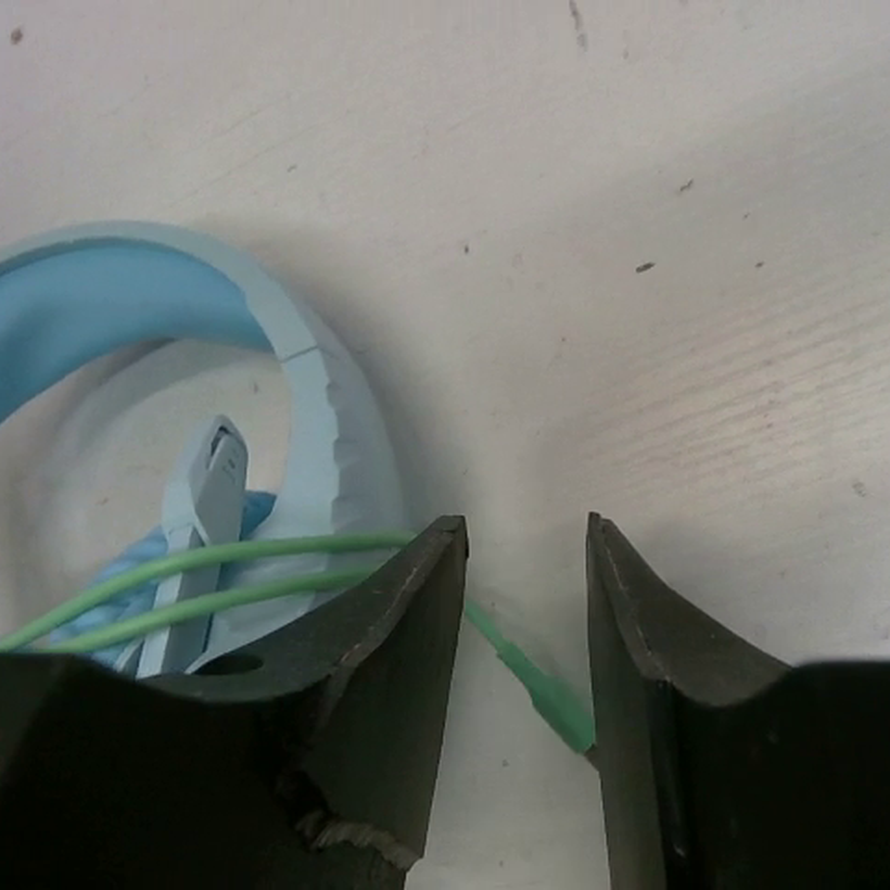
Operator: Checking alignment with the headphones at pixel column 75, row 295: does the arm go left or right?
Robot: left
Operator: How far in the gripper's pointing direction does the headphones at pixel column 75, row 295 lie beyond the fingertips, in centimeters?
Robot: approx. 8.0 cm
